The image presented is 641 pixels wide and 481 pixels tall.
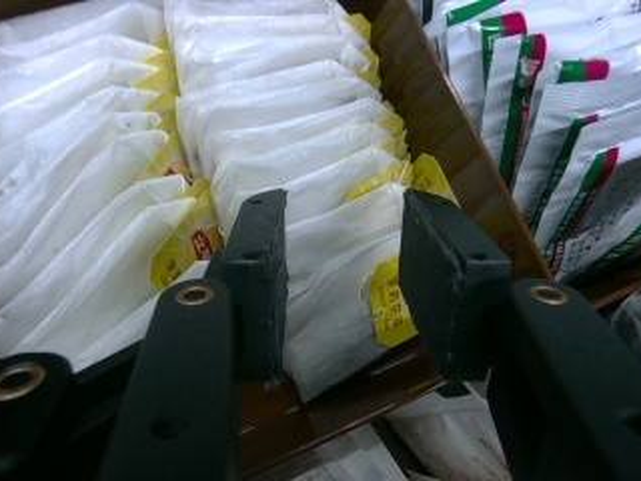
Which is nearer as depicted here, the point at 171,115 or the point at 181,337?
the point at 181,337

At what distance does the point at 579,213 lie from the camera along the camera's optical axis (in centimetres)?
12.4

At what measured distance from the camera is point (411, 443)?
0.10 m

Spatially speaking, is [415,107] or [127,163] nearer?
[127,163]

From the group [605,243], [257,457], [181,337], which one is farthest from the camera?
[605,243]

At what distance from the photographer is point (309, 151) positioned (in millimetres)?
116

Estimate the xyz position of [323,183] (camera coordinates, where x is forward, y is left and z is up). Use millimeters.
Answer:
(116, -1, 15)

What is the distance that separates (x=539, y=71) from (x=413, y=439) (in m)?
0.10

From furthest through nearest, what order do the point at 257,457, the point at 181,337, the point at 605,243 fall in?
1. the point at 605,243
2. the point at 257,457
3. the point at 181,337

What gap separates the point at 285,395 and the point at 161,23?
108 millimetres

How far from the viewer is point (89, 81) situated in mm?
110

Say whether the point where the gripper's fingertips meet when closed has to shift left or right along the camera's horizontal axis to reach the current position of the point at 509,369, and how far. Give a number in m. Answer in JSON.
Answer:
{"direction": "right", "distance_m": 0.021}

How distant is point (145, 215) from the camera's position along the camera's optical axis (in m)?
0.11

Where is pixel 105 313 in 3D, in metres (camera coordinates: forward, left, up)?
(0.099, 0.050, -0.017)

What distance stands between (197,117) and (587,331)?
0.321 ft

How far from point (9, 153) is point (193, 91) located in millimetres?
47

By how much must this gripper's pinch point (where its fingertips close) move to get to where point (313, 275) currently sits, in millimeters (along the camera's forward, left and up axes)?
(0, 10, -3)

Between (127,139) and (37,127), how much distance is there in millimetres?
21

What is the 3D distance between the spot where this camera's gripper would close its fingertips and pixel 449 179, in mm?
40

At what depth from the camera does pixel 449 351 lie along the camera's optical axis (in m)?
0.08

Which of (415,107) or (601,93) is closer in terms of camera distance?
(601,93)

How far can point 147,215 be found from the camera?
106 mm

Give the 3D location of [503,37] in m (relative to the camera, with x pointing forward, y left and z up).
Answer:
(0.118, -0.050, 0.055)

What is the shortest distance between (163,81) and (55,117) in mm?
30

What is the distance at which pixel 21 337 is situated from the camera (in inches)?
3.59

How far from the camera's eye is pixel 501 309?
73 millimetres

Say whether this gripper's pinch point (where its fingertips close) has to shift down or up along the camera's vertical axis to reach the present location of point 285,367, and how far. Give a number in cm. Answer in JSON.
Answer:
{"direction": "down", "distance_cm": 2.7}
